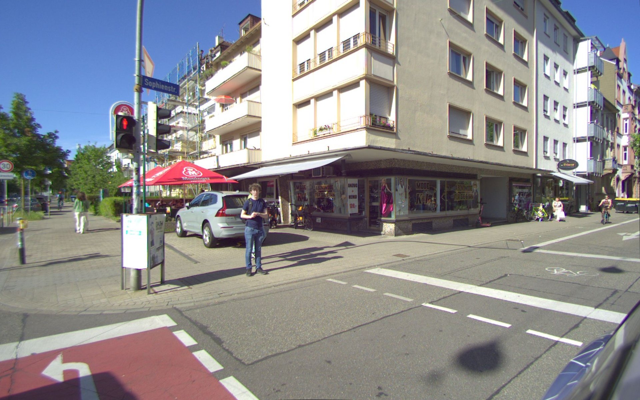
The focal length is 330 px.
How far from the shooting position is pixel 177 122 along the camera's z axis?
2954cm

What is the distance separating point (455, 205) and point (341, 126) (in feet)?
28.4

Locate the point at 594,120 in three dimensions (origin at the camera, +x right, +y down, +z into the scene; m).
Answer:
(24.44, -6.40, 29.04)

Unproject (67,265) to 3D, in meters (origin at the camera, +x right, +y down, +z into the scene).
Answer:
(-5.65, 1.51, 7.53)

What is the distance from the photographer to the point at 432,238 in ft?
38.7

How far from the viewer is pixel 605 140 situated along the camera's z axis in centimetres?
3392

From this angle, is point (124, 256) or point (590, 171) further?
point (590, 171)

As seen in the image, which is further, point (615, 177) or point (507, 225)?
point (615, 177)

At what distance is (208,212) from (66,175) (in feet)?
178

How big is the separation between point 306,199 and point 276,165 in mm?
3176

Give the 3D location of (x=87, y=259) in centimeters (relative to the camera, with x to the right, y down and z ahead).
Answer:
(-554, 149, 804)

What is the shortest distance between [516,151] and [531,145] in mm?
2441

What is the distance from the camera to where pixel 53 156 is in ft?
72.9

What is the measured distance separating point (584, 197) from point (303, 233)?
100ft

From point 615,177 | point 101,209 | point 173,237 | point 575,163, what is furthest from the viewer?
point 615,177

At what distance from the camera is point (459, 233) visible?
13.1m

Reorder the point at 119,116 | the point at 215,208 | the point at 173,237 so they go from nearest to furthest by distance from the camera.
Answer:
the point at 119,116 → the point at 215,208 → the point at 173,237

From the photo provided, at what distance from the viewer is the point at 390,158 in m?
12.6

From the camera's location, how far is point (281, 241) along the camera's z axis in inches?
425

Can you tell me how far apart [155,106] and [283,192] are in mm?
12141

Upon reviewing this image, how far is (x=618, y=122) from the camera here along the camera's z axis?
124 feet

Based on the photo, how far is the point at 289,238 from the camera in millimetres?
11645

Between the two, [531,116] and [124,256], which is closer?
[124,256]
